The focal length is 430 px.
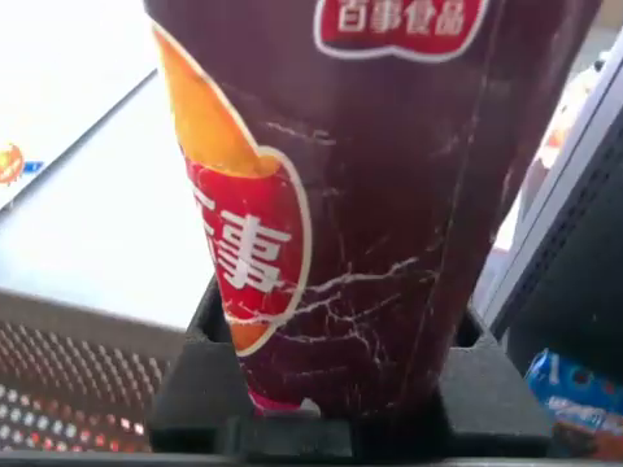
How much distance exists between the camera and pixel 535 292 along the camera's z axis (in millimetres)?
604

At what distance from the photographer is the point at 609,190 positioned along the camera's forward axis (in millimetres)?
435

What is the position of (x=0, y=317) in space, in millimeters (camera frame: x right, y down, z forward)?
(-166, 45, 223)

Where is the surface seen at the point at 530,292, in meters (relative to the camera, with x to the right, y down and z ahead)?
(0.305, 0.082, 0.615)

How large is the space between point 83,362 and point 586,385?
18.26 inches

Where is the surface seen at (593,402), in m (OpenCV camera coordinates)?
(0.279, 0.168, 0.439)

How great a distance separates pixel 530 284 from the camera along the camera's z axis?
23.75 inches

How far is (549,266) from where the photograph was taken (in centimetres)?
56.1

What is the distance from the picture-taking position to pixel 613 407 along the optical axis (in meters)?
0.43

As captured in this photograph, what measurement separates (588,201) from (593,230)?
0.03 m

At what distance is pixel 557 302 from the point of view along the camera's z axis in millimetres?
564

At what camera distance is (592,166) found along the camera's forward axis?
0.44 m

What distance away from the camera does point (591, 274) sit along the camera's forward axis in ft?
1.62

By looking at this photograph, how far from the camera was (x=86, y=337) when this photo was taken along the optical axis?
21.4 cm

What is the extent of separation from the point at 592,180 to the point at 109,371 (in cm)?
47.0
